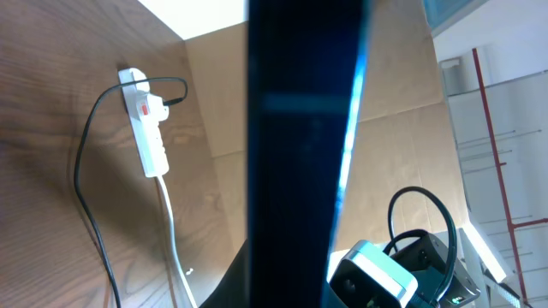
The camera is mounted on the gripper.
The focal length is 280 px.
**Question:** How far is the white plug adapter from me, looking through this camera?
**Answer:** 20.0 inches

